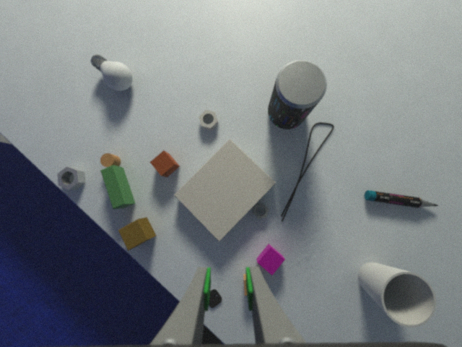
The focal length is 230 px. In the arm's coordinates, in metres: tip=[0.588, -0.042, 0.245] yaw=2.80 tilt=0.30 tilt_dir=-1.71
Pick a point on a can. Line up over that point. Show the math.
Can: at (296, 93)
Spot straight below the gripper: (237, 222)
Gap right in the image ≈ 0.087 m
Gap up in the image ≈ 0.191 m
Image right, in the arm's axes = (cos(yaw), sin(yaw)) = (cos(2.80), sin(2.80)) = (-0.942, 0.335)
Image up, in the arm's axes = (-sin(yaw), cos(yaw)) = (-0.335, -0.942)
Move = gap right × image right + gap up × image up = 0.087 × (-0.942, 0.335) + 0.191 × (-0.335, -0.942) = (-0.146, -0.151) m
Goal = tip + move = (0.588, -0.042) + (-0.146, -0.151) = (0.442, -0.193) m
Distance to move = √((-0.146)² + (-0.151)²) = 0.210 m
Lined up before the move (within 0.02 m)? 0.210 ≥ 0.02, so no
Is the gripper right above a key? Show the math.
Key: at (214, 298)
Spot straight below the gripper: (237, 222)
Gap right in the image ≈ -0.043 m
Gap up in the image ≈ -0.136 m
Image right, in the arm's axes = (cos(yaw), sin(yaw)) = (cos(2.80), sin(2.80)) = (-0.942, 0.335)
Image up, in the arm's axes = (-sin(yaw), cos(yaw)) = (-0.335, -0.942)
Move = gap right × image right + gap up × image up = -0.043 × (-0.942, 0.335) + (-0.136) × (-0.335, -0.942) = (0.086, 0.114) m
Goal = tip + move = (0.588, -0.042) + (0.086, 0.114) = (0.674, 0.072) m
Distance to move = √(0.086² + 0.114²) = 0.143 m
Lined up (within 0.02 m)? 0.143 ≥ 0.02, so no
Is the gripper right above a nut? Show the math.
Nut: at (206, 115)
Spot straight below the gripper: (237, 222)
Gap right in the image ≈ -0.058 m
Gap up in the image ≈ 0.200 m
Image right, in the arm's axes = (cos(yaw), sin(yaw)) = (cos(2.80), sin(2.80)) = (-0.942, 0.335)
Image up, in the arm's axes = (-sin(yaw), cos(yaw)) = (-0.335, -0.942)
Move = gap right × image right + gap up × image up = -0.058 × (-0.942, 0.335) + 0.200 × (-0.335, -0.942) = (-0.012, -0.208) m
Goal = tip + move = (0.588, -0.042) + (-0.012, -0.208) = (0.576, -0.250) m
Distance to move = √((-0.012)² + (-0.208)²) = 0.208 m
Lined up (within 0.02 m)? 0.208 ≥ 0.02, so no
